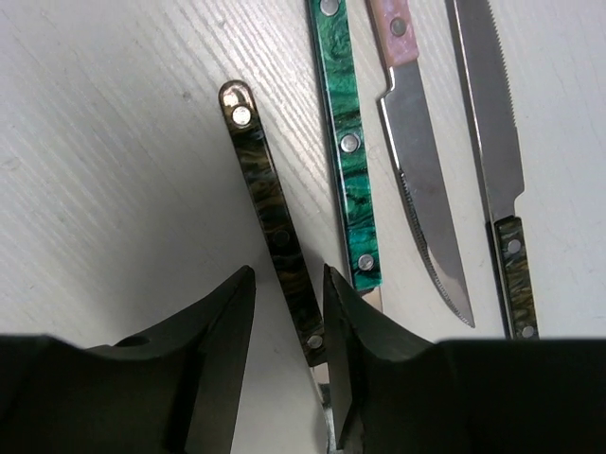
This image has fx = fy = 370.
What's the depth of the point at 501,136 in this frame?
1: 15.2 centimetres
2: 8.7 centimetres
1: 15.2 centimetres
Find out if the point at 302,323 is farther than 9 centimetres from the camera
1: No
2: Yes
2: Yes
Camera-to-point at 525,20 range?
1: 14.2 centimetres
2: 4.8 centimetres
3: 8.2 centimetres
1: 14.2 centimetres
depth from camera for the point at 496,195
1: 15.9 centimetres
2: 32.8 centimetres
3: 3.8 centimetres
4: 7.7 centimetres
1: 15.9 centimetres
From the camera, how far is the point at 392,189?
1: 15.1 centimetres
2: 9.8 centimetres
1: 15.1 centimetres
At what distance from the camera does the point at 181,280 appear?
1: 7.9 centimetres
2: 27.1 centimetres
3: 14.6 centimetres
3: 14.6 centimetres
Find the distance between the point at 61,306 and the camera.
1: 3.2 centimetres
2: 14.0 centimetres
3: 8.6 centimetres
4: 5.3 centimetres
2: 14.0 centimetres
